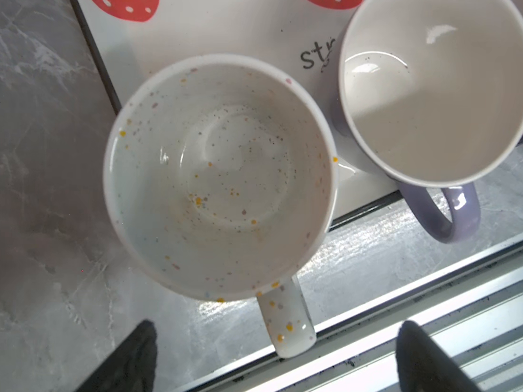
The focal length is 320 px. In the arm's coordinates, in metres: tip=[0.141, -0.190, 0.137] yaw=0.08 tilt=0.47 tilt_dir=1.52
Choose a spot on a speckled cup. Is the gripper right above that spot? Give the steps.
Speckled cup: at (223, 176)
Spot straight below the gripper: (269, 299)
Error right in the image: about -0.026 m
Error up in the image: about 0.041 m
Image right, in the arm's axes = (cos(yaw), sin(yaw)) = (cos(0.08), sin(0.08)) = (0.997, 0.080)
Image up, in the arm's axes = (-sin(yaw), cos(yaw)) = (-0.080, 0.997)
Move = error right * image right + error up * image up = -0.026 * (0.997, 0.080) + 0.041 * (-0.080, 0.997) = (-0.029, 0.039) m
Goal = tip + move = (0.141, -0.190) + (-0.029, 0.039) = (0.112, -0.151) m
Length of the move = sqrt((-0.029)^2 + 0.039^2) = 0.049 m
Lined up (within 0.02 m)? 0.049 >= 0.02, so no
